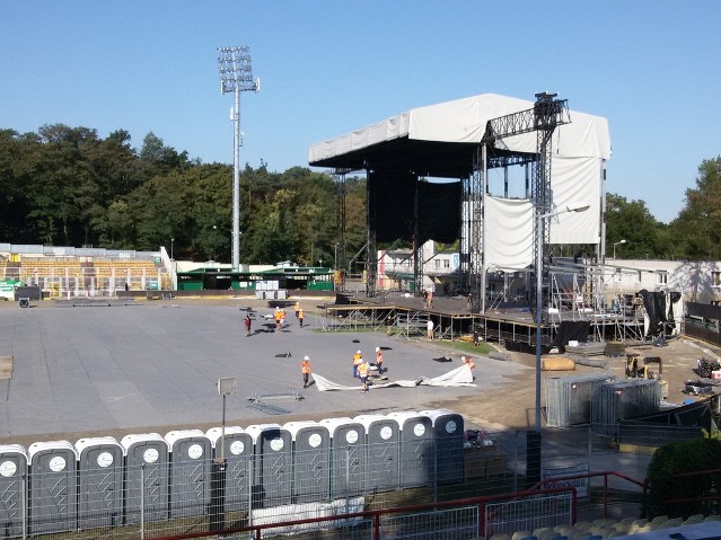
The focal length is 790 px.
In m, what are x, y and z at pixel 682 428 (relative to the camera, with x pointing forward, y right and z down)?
(17.85, 7.27, 3.60)

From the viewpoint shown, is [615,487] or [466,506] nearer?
[466,506]

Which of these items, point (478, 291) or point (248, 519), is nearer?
point (248, 519)

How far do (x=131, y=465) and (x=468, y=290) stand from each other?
41.7 meters

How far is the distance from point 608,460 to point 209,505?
8844mm

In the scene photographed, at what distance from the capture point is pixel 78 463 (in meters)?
13.1

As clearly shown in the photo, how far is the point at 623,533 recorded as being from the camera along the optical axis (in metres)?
9.36

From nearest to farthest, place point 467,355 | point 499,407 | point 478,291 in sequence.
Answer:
1. point 499,407
2. point 467,355
3. point 478,291

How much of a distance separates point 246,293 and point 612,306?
3918 centimetres

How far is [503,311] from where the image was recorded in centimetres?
4532

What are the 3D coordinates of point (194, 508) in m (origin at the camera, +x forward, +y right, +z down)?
(13.43, -2.83, 4.08)

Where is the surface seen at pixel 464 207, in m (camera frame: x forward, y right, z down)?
(64.11, 8.45, -5.05)

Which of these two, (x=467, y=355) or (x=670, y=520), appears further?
(x=467, y=355)

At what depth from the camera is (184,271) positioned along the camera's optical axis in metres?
78.5

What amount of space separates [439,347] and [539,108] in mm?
12983

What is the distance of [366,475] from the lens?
14.9m

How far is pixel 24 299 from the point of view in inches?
2325

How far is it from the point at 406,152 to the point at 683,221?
2843 cm

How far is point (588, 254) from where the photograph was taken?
2684 inches

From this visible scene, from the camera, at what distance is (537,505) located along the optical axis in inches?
484

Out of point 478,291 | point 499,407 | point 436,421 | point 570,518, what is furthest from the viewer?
point 478,291

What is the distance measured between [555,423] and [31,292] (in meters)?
53.9

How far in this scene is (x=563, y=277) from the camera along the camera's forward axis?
53100mm
